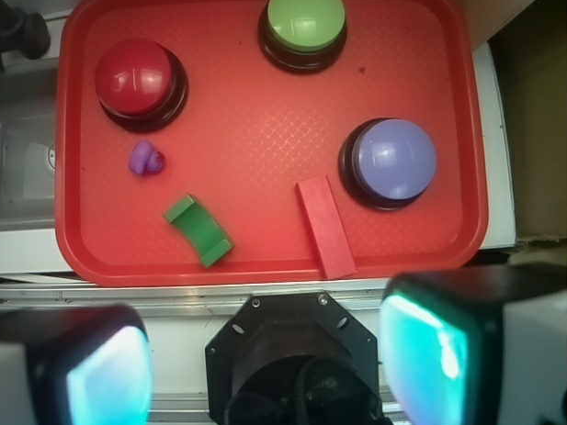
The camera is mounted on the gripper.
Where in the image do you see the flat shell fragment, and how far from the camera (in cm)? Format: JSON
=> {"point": null, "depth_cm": null}
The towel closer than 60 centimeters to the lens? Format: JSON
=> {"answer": null}
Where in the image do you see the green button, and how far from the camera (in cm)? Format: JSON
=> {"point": [304, 18], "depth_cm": 26.2}
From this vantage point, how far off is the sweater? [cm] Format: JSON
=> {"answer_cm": null}
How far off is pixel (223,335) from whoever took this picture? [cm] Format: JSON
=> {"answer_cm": 26.2}
